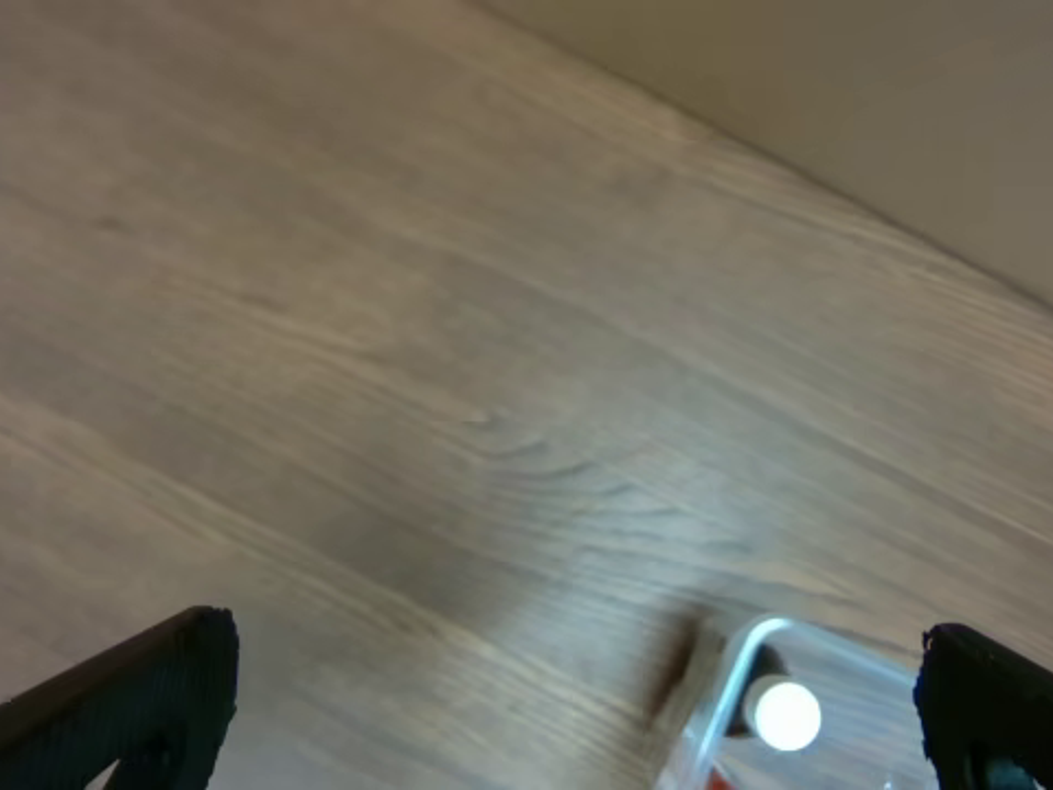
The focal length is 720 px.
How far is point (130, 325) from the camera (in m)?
0.428
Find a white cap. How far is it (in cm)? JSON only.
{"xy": [779, 701], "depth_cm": 32.7}
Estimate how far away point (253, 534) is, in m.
0.416
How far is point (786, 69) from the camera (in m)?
0.435
